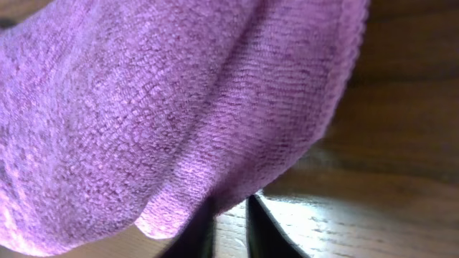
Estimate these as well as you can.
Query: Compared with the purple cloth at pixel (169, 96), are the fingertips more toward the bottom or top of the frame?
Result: Bottom
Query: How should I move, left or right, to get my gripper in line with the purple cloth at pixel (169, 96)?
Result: Left
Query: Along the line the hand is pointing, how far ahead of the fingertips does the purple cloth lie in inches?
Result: About 0.4 in
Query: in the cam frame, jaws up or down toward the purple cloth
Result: Up
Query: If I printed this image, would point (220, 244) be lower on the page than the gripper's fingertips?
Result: Yes
